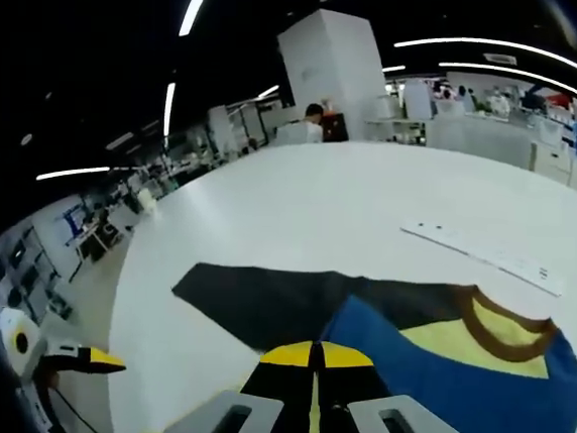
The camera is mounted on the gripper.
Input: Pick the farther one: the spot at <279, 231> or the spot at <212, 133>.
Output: spot at <212, 133>
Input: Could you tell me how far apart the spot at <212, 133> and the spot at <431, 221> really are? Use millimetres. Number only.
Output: 5415
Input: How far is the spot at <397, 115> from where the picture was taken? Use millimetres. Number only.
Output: 2081
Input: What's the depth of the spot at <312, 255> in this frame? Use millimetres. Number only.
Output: 323
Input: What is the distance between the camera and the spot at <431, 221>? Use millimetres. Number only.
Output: 302
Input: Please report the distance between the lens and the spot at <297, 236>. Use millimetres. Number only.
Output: 385
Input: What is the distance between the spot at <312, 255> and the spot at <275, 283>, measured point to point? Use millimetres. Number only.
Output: 71
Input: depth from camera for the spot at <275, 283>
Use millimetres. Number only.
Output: 292
